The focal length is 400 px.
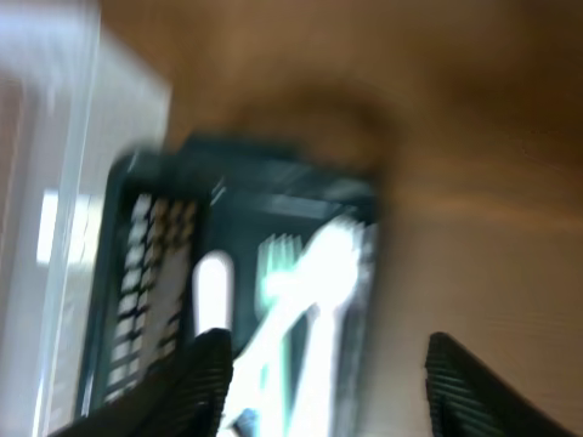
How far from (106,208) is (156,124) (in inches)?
4.17

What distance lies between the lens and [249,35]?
265 millimetres

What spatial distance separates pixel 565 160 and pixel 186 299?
25.2cm

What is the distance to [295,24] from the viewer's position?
259mm

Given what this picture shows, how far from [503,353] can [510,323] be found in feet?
0.06

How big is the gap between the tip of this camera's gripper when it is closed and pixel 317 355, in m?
0.15

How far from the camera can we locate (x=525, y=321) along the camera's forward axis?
22.6 centimetres

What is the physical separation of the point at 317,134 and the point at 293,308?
11.1 cm

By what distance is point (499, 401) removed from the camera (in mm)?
63

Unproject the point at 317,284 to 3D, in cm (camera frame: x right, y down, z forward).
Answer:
(1.6, 3.9, 23.4)

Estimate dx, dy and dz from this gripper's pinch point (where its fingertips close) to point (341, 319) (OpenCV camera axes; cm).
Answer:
(2.2, 2.6, 13.8)

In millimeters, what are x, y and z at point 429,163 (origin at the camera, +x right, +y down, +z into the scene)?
(86, -35, 239)

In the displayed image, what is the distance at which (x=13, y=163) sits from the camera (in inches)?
10.74

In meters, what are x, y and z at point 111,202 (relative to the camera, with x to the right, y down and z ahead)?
(-0.082, -0.008, 0.187)

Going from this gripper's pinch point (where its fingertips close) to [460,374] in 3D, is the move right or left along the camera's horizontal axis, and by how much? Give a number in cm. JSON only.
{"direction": "right", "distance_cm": 2.5}

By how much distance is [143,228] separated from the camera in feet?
0.67

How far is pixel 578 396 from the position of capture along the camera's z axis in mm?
219

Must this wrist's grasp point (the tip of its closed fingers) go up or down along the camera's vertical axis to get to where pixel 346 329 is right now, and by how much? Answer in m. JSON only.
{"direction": "down", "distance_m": 0.032}

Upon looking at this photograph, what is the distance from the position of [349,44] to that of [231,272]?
165 mm

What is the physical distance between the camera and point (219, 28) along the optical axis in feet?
0.89

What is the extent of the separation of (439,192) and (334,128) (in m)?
0.08

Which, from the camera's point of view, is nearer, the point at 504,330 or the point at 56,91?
the point at 504,330

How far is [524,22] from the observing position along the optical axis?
0.23 m

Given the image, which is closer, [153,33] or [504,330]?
[504,330]

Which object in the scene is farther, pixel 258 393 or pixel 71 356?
pixel 71 356
